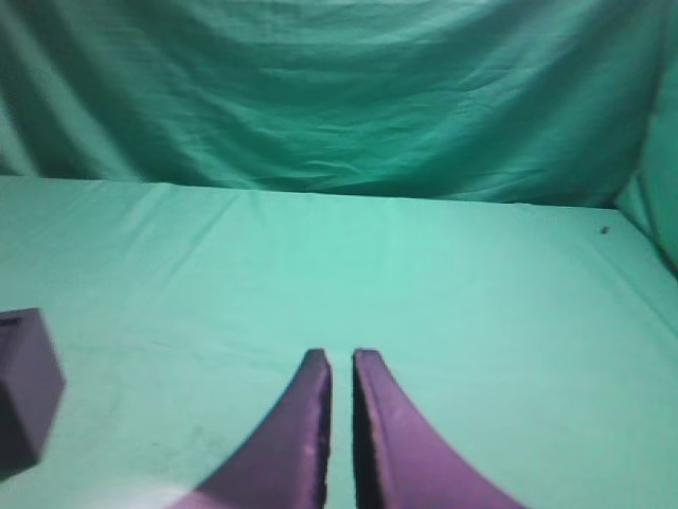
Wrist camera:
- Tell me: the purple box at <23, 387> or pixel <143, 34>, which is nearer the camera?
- the purple box at <23, 387>
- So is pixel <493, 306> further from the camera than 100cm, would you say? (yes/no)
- no
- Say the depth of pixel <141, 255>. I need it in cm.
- 63.1cm
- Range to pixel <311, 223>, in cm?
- 68.8cm
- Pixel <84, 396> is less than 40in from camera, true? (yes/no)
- yes
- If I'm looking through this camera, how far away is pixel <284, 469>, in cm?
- 7.1cm
